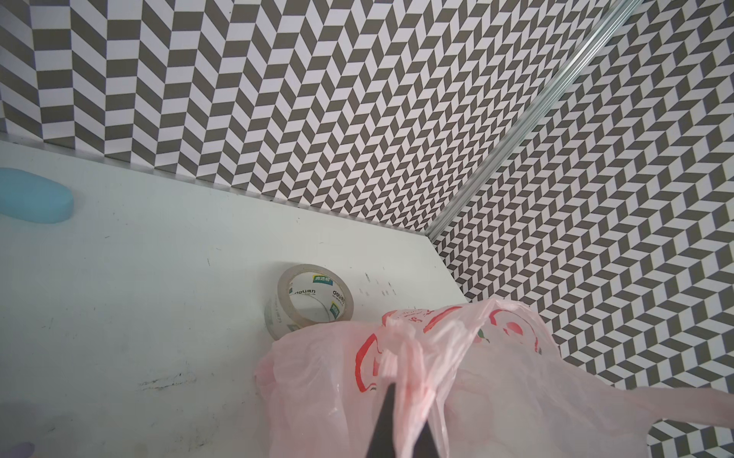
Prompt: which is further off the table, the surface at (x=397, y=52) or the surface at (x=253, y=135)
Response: surface at (x=397, y=52)

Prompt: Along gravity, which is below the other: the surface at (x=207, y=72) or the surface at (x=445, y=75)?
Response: surface at (x=207, y=72)

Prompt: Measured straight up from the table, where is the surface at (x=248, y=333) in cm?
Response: 0.0

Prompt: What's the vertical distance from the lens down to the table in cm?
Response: 30.5

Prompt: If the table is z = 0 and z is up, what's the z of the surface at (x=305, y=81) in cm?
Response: 19.5

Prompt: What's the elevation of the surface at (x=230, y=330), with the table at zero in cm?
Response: 0.0

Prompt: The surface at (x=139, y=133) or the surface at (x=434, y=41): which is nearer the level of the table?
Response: surface at (x=139, y=133)

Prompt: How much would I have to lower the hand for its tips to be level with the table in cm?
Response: 22.4

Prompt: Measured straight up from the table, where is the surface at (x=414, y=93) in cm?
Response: 27.2

